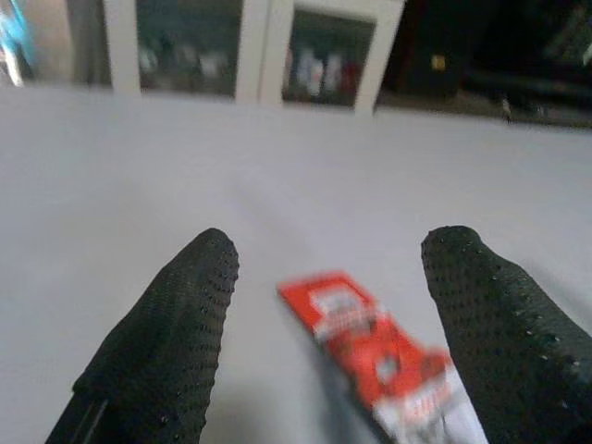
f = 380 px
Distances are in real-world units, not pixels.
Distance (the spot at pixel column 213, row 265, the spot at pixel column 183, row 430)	3.2 cm
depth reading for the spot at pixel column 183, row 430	6.7 cm
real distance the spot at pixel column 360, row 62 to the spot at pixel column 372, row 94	9.5 cm
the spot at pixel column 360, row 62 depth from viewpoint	100.5 cm
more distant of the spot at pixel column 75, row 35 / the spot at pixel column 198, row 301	The spot at pixel column 75, row 35
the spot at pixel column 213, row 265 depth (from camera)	8.5 cm
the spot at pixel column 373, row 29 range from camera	96.2 cm
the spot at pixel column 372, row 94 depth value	105.2 cm
